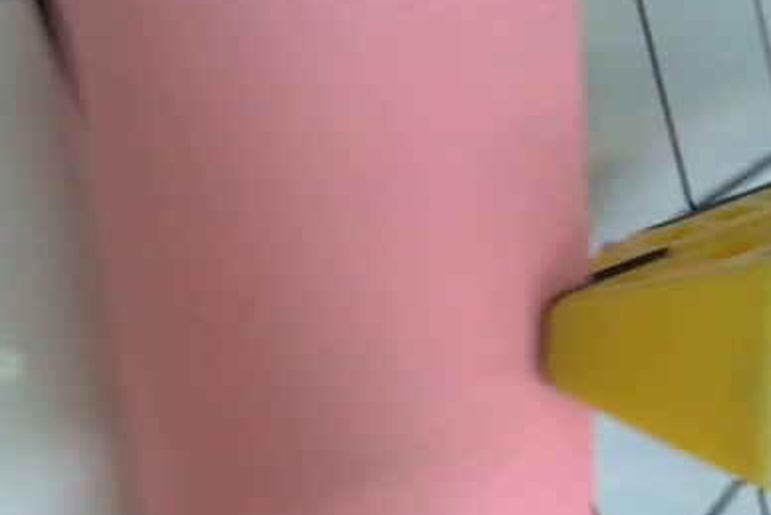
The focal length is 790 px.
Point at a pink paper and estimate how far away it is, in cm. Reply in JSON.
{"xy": [324, 26], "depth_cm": 11.0}
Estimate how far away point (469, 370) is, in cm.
12.5
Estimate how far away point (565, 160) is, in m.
0.130
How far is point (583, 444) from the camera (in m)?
0.139
